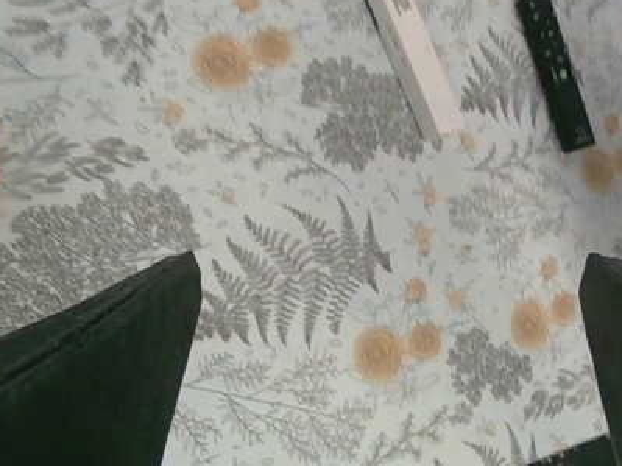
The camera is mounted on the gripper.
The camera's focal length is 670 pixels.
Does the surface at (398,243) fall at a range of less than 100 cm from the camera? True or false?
true

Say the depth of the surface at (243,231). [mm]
Looks like 469 mm.

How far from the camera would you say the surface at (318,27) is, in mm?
The surface at (318,27) sits about 510 mm away.

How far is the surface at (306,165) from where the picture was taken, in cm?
The camera is 49.3 cm from the surface at (306,165).

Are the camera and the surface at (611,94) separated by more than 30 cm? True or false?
true

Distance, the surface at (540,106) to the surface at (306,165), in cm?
Around 24.4 cm, point to point.

